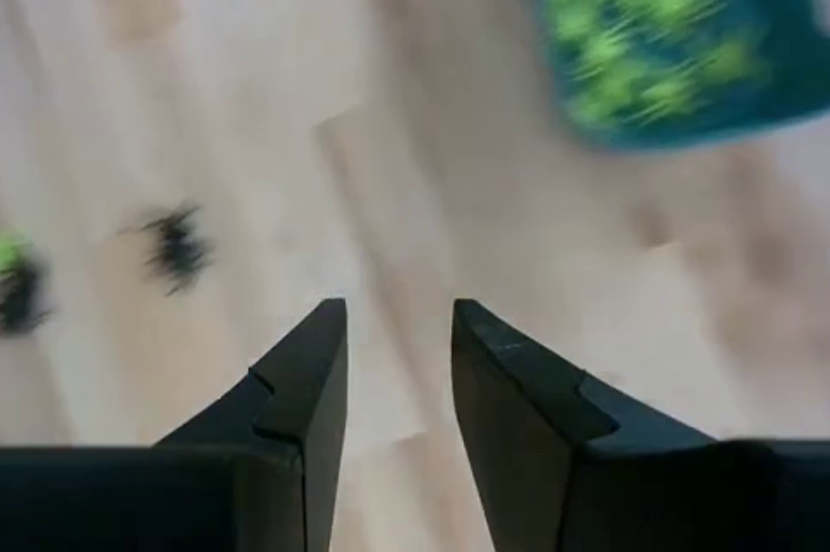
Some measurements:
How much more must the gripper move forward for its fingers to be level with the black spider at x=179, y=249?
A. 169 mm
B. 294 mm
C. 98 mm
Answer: A
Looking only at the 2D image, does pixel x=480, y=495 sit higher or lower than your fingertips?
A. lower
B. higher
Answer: A
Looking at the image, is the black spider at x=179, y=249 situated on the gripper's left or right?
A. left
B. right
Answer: A
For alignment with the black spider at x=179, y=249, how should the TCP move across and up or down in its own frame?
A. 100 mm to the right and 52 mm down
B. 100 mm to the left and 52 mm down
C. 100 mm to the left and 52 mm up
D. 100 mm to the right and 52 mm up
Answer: B
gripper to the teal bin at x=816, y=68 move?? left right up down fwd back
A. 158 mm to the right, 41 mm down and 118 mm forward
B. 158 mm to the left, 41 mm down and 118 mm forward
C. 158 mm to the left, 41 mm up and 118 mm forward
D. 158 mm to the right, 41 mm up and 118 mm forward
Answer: D
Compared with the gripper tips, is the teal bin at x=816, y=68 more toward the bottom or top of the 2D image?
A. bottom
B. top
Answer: B
